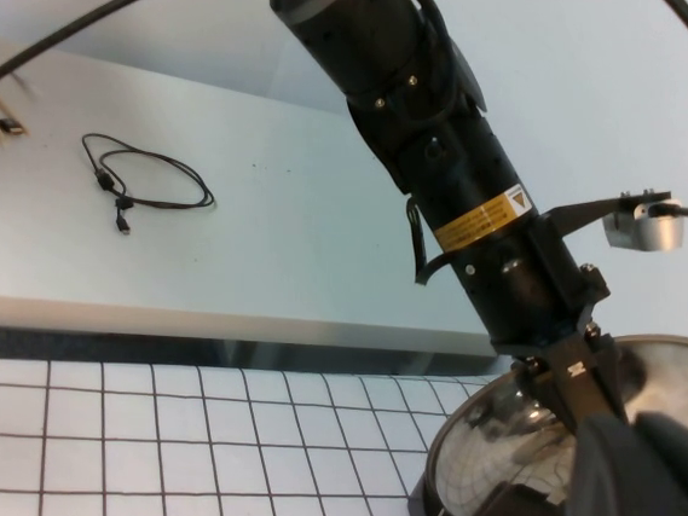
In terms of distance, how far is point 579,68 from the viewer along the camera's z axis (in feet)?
2.75

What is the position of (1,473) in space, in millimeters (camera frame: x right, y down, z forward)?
(-234, 147, 502)

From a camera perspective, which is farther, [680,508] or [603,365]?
[603,365]

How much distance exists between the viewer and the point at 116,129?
87.5 cm

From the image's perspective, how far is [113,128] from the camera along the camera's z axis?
34.45 inches

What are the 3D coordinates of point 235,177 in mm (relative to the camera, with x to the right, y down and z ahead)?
(-131, -97, 880)

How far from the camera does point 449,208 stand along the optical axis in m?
0.38

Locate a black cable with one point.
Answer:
[149, 186]

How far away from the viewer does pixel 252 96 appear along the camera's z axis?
1.11 metres

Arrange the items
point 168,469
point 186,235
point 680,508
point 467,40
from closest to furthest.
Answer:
point 680,508
point 168,469
point 186,235
point 467,40

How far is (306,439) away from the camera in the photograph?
0.63 meters

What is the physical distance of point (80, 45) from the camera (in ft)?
3.44

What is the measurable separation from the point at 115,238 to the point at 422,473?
356 millimetres

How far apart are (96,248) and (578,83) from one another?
1.815ft

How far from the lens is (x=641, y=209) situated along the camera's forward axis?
15.28 inches

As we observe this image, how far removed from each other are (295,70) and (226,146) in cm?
28.6

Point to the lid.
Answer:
(498, 448)

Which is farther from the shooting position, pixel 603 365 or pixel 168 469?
pixel 168 469

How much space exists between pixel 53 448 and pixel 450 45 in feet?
1.30
